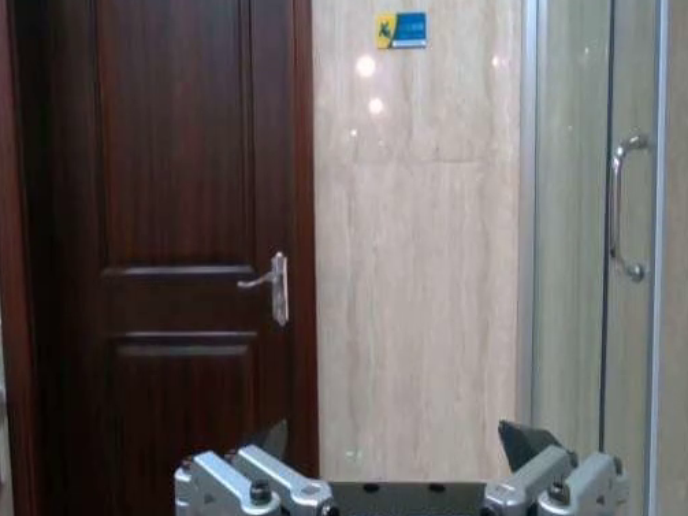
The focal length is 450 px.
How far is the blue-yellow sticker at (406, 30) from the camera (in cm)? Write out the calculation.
Physical span ≈ 12.0 cm
Endpoints: (376, 30), (426, 30)
Span in pixels = 426 − 376 = 50 px
Depth = focal length × physical span / span in pixels = 450 × 12.0 / 50 = 108.0 cm
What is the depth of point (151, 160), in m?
1.218
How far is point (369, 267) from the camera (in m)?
1.116
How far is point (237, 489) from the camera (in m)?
0.142
